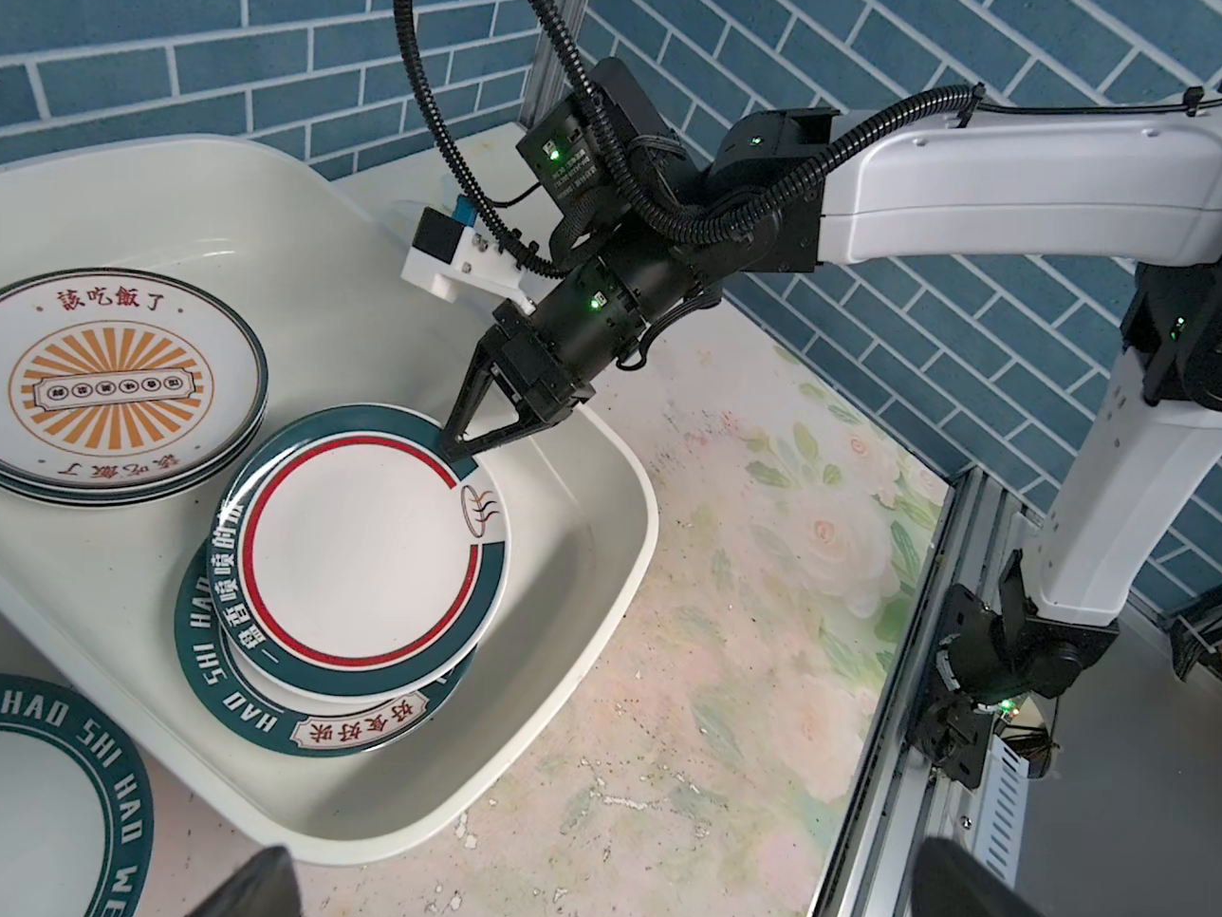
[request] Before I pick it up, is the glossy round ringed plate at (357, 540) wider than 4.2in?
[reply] Yes
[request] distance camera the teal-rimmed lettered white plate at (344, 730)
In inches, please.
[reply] 14.8in
